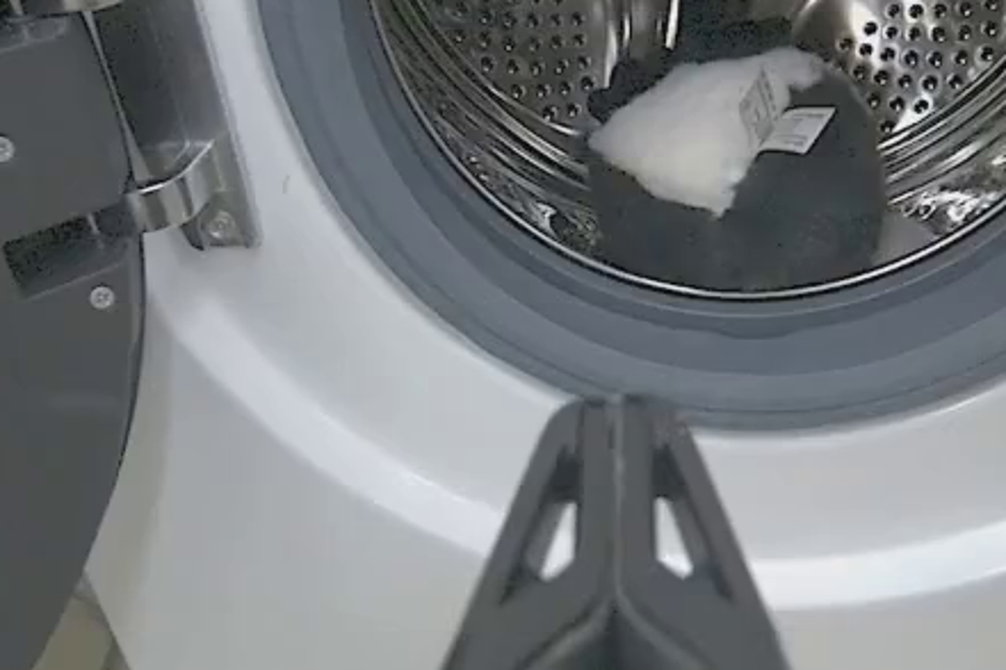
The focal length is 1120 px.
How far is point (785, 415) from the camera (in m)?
0.452
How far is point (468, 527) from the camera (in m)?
0.477
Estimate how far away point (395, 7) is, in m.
0.438
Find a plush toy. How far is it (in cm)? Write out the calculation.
Pixel: (740, 172)
Edge pixels: (587, 152), (879, 152)
Size in pixels = 879 - 587 = 292 px
Physical size ~ 13.5 cm
Depth = focal length * physical size / size in pixels = 1120 * 13.5 / 292 = 51.8 cm
